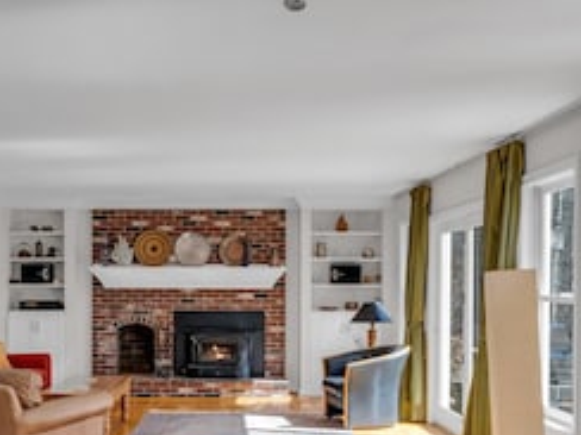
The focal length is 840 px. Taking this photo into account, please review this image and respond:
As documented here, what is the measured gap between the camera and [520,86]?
4.38 meters

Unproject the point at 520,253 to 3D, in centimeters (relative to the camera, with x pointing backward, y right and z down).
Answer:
(-571, 151, 25)

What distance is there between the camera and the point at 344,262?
33.0 ft

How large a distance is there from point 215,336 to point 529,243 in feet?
16.3

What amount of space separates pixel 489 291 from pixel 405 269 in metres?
3.76

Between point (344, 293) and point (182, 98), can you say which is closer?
point (182, 98)

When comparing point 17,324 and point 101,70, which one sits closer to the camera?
point 101,70

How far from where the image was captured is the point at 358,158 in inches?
265

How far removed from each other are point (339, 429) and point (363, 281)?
2.75 m

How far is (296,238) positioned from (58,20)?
704 centimetres

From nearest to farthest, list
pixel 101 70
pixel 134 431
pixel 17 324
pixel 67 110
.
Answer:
pixel 101 70
pixel 67 110
pixel 134 431
pixel 17 324

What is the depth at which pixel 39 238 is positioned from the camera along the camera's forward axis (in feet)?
32.8

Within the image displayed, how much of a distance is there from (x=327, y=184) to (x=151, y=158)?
244cm

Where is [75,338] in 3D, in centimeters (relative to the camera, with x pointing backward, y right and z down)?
(-969, -256, 144)

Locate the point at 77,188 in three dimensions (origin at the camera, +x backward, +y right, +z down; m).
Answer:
(-9.09, -2.34, -0.30)

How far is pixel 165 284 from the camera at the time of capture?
978cm

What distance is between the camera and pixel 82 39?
11.1 ft

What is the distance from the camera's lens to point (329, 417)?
26.5 ft

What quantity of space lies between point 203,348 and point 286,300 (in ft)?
3.75

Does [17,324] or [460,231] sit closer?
[460,231]

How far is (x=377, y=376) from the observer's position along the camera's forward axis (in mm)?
7465

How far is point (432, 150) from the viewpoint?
253 inches

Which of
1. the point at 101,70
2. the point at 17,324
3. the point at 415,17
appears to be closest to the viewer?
the point at 415,17
